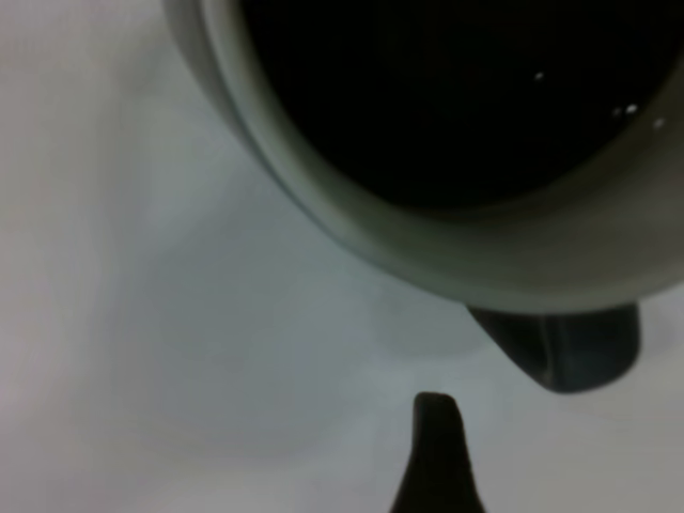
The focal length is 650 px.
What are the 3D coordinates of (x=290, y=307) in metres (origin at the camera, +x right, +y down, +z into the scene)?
(-0.013, 0.012, 0.178)

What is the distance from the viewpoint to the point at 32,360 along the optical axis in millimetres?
171

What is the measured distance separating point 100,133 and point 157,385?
0.072 m

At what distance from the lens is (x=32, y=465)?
0.609 feet

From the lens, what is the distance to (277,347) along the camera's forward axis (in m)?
0.183

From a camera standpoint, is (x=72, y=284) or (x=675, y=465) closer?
(x=72, y=284)

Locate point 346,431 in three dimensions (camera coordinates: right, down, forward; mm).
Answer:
(3, 52, 201)

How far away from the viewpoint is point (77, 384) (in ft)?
0.580

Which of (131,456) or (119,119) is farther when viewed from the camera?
(131,456)

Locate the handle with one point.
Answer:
(566, 347)

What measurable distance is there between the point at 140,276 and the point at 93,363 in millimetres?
29

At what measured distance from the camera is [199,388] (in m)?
0.184

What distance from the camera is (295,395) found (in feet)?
0.629

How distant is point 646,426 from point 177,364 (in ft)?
0.520

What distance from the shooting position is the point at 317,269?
17.5cm

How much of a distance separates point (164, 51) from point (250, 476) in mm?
127

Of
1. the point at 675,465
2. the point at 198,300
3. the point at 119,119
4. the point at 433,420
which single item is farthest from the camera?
the point at 675,465

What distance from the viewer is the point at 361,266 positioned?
17.7 centimetres
